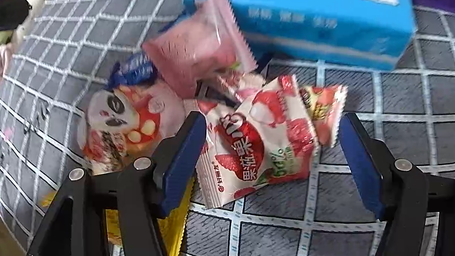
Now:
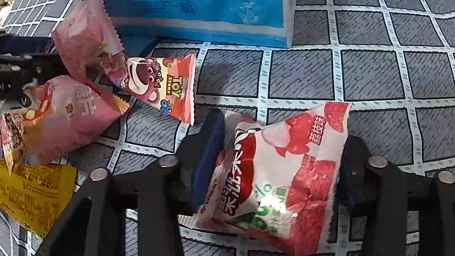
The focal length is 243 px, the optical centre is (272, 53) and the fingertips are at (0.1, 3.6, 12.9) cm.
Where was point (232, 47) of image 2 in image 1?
[345, 67]
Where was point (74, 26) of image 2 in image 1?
[195, 42]
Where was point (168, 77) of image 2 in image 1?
[316, 104]
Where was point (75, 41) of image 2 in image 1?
[198, 58]
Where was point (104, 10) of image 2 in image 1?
[237, 28]
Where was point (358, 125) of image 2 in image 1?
[440, 132]
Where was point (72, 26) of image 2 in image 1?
[191, 41]
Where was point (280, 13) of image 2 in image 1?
[402, 48]
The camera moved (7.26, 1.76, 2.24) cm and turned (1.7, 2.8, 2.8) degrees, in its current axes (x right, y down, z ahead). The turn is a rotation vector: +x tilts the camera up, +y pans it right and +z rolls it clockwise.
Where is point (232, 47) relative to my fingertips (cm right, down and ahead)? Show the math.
Same point in image 1: (345, 67)
Lens distortion: small
With the camera's turn undone = (345, 67) rotated by (-1.7, -2.8, -2.8) degrees = (333, 71)
Parallax in x = 333 - 232 = 101 px
Pixels from centre = 333 - 272 = 61 px
Depth = (focal length * move right - pixels from centre * move ahead) / parallax = (243 * 7.26 - 61 * 2.24) / 101 = (1764.18 - 136.64) / 101 = 1627.54 / 101 = 16.1 cm
Right of the camera = (x - centre x) * depth / focal length = (232 - 272) * 16.1 / 243 = -2.7 cm
Down from the camera = (y - centre y) * depth / focal length = (47 - 53) * 16.1 / 243 = -0.4 cm
From the fingertips = (right, down, depth) - fingertips = (-2.7, -0.4, 16.1) - (0.1, 3.6, 12.9) = (-2.8, -4.0, 3.2) cm
Between the fingers? no
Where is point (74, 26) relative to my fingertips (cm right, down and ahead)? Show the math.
Same point in image 1: (195, 42)
Lens distortion: too large to triangulate
Depth by eye ≈ 11.8 cm
Right of the camera ≈ -13.0 cm
Down from the camera ≈ -1.7 cm
From the fingertips = (right, down, depth) - fingertips = (-13.0, -1.7, 11.8) - (0.1, 3.6, 12.9) = (-13.1, -5.3, -1.1) cm
Between the fingers? no
